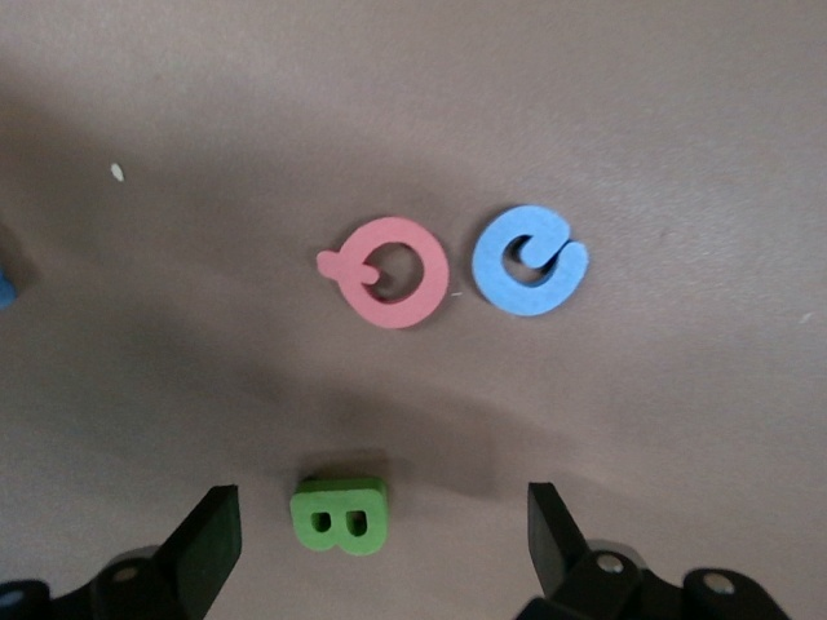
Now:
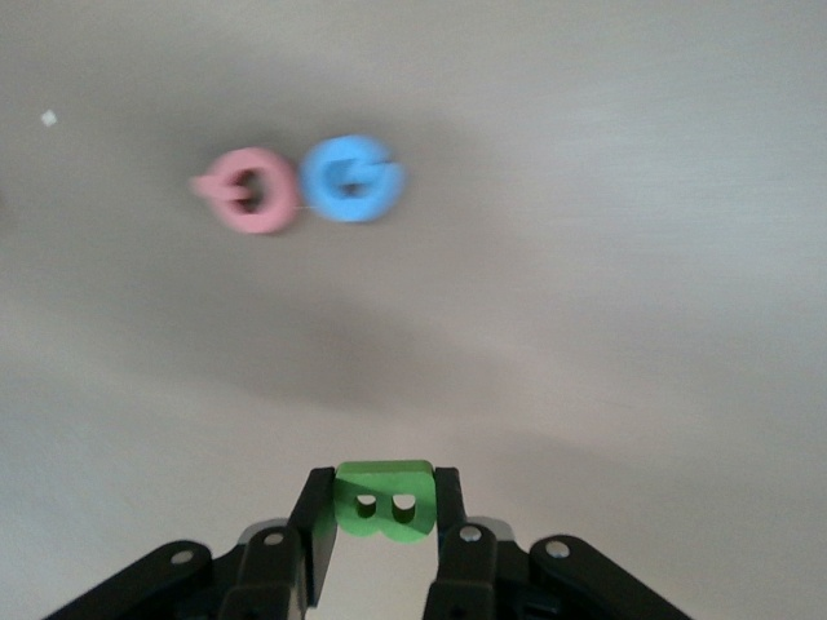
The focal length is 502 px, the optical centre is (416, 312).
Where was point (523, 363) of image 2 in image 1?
[719, 493]
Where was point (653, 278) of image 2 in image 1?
out of view
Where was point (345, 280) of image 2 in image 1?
[496, 387]
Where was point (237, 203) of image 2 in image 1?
[364, 288]
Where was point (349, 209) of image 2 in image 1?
[517, 299]
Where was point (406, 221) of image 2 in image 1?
[584, 314]
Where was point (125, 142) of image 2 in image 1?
[215, 205]
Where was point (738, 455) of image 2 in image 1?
out of view
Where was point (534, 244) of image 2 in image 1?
[745, 345]
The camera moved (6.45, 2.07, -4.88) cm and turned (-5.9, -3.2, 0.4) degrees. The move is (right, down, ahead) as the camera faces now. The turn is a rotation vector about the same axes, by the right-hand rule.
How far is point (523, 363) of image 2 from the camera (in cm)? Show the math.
In image 1: (719, 493)
Lens distortion: small
Without the rotation = (719, 493) rotated by (5.9, 3.2, -0.4) degrees = (749, 440)
Shift in x = 749 - 523 = 226 px
Pixels from centre = 749 - 416 = 333 px
Depth = (focal length * move right - pixels from centre * move ahead) / shift = (502 * 6.45 - 333 * (-4.88)) / 226 = (3237.9 - (-1625.04)) / 226 = 4862.94 / 226 = 21.5 cm
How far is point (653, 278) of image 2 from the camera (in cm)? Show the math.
In image 1: out of view, so can't triangulate
Depth by eye ≈ 19.6 cm
